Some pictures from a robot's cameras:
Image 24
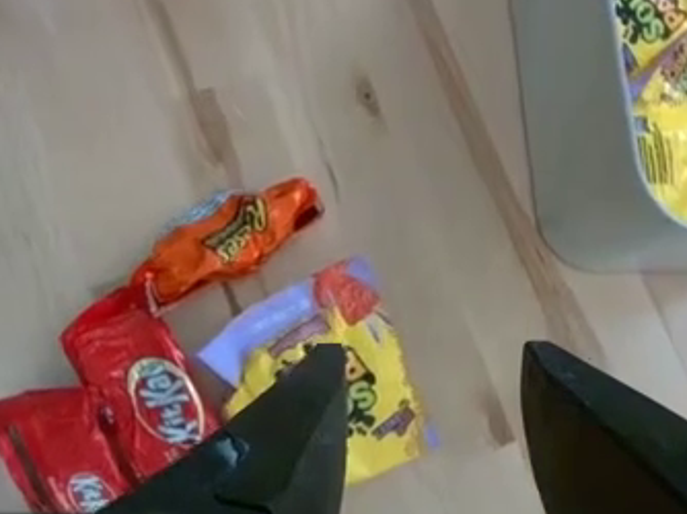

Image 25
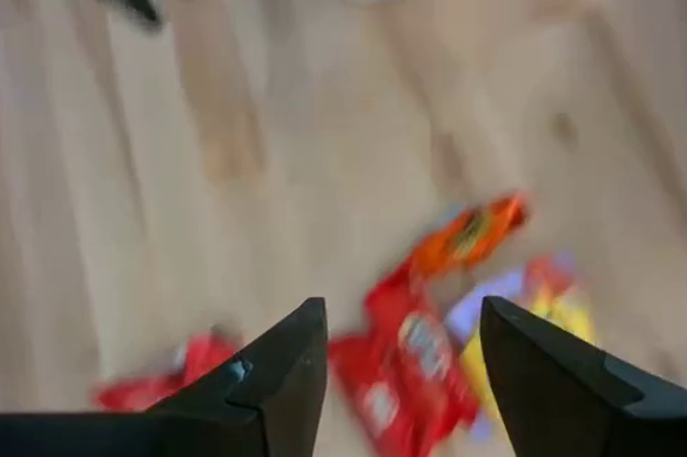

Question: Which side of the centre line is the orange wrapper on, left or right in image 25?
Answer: Right.

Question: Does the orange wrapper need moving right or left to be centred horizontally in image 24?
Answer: Right.

